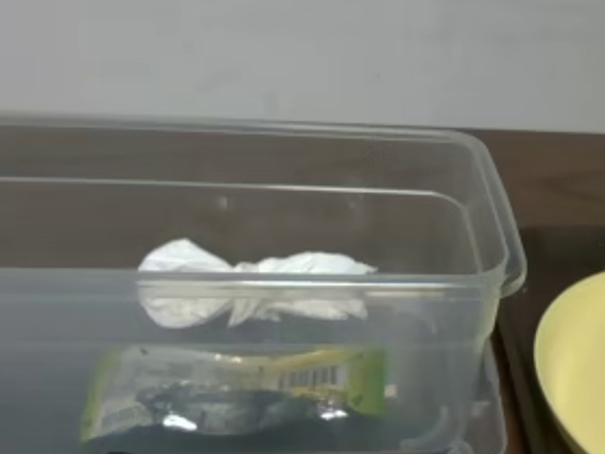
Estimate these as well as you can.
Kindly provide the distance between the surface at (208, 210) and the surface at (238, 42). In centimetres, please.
25.4
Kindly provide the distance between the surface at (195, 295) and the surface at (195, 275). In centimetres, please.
0.7
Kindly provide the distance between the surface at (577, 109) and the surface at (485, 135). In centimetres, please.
8.7
